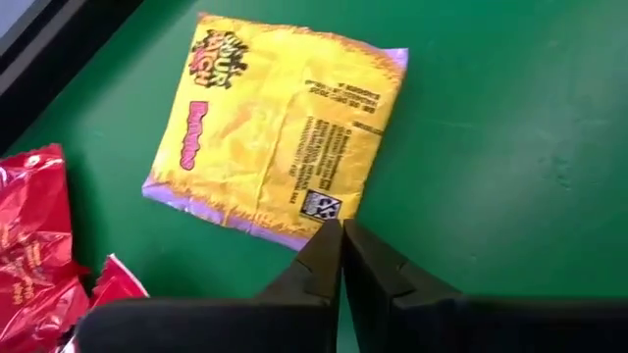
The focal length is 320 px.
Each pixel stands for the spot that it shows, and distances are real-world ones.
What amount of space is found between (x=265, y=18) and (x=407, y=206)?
92mm

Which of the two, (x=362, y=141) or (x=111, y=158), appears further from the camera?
(x=111, y=158)

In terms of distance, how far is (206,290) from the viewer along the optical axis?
0.116 metres

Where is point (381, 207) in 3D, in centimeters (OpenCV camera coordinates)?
(2.2, 1.0, 11.0)

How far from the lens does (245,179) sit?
0.108 metres

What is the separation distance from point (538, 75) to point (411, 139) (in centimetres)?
4.7

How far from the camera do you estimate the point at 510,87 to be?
108mm

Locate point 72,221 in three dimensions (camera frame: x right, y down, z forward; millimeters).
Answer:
(-101, 17, 131)

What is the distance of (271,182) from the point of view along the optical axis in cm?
10.6

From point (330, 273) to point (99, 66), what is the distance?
14.0 cm

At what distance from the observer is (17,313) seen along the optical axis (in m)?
0.116

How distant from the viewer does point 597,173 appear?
0.328 feet

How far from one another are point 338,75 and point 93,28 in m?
0.112

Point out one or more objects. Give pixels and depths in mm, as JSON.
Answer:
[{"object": "yellow candy packet", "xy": [278, 129], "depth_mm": 106}]

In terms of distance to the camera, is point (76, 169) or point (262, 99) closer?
point (262, 99)

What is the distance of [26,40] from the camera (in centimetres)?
13.3

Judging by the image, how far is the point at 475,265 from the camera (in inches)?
4.04

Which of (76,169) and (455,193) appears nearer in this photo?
(455,193)
